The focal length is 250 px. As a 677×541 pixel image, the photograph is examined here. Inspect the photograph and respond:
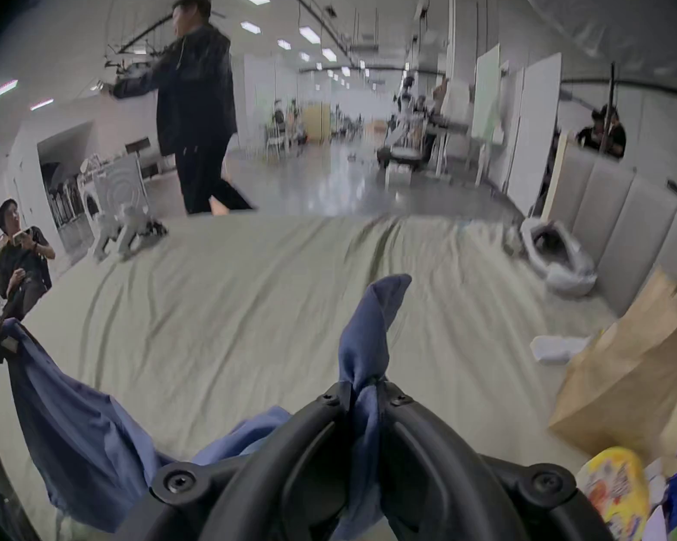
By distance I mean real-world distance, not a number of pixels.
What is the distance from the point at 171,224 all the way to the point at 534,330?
125.3 centimetres

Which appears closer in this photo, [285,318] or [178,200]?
[285,318]

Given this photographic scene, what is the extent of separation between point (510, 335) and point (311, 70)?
284.37 inches

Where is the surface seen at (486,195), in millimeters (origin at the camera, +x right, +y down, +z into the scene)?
(1926, -1023, 2758)

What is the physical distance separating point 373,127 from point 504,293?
6363 mm

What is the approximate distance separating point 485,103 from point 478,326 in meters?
3.87

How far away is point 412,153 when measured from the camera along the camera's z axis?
11.064ft

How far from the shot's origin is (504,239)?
2.136ft

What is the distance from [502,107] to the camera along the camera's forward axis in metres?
2.51

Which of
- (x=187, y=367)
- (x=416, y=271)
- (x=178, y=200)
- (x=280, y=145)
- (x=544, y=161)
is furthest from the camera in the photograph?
(x=280, y=145)

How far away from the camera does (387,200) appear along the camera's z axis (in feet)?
8.15

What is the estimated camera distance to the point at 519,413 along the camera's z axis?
243 millimetres

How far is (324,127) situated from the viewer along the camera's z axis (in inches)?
229.28

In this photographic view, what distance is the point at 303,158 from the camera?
4.90m

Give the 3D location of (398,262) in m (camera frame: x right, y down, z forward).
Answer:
(0.140, -0.019, 0.564)

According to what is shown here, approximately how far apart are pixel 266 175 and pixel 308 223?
141.73 inches

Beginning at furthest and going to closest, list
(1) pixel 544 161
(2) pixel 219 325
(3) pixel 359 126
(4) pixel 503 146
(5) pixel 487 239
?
(3) pixel 359 126 > (4) pixel 503 146 > (1) pixel 544 161 > (5) pixel 487 239 > (2) pixel 219 325

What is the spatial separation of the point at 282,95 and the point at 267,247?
683.7 cm

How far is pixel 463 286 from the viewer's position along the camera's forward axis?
0.48 metres

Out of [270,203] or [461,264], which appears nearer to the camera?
[461,264]

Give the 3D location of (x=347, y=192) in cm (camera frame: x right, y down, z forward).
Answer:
(9.3, -92.1, 280.3)

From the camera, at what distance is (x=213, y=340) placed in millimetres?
389
